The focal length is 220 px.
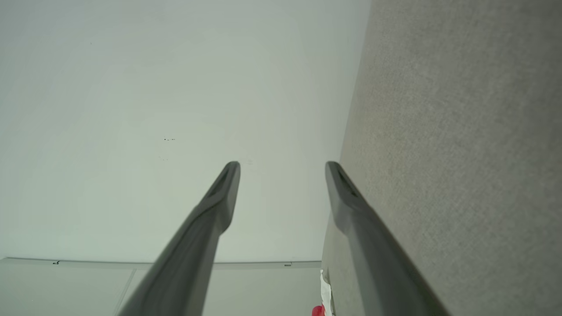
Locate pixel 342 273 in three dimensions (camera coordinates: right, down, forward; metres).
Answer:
(0.130, 0.245, 0.438)

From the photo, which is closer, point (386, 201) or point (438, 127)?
point (438, 127)

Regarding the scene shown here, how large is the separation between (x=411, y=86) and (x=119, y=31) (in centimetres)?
66.3

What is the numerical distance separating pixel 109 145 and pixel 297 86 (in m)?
0.648

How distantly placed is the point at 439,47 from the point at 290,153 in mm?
559

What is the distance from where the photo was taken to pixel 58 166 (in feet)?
2.458

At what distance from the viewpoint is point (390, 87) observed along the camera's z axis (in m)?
0.257

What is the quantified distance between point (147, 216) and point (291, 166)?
65.1cm

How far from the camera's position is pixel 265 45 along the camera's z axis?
1.774ft

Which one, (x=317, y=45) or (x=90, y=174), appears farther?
(x=90, y=174)

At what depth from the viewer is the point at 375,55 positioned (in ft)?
0.996

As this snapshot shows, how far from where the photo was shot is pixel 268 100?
620 mm

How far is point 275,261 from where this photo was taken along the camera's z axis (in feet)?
3.537

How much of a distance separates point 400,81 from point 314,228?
0.814 meters

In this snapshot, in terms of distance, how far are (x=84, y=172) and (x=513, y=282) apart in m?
1.075

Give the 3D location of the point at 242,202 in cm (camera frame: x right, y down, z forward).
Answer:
(-14.9, 18.6, 84.4)

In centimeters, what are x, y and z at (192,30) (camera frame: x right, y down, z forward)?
(-21.5, -30.7, 52.2)

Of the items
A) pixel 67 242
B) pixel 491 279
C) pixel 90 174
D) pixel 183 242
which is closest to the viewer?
pixel 183 242

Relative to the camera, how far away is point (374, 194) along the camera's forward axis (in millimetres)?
295

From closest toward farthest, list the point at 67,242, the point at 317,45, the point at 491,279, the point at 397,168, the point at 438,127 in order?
the point at 491,279 < the point at 438,127 < the point at 397,168 < the point at 317,45 < the point at 67,242

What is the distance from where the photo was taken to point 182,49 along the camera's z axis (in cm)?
54.6

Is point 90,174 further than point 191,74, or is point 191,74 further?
point 90,174

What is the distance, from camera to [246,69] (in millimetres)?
572
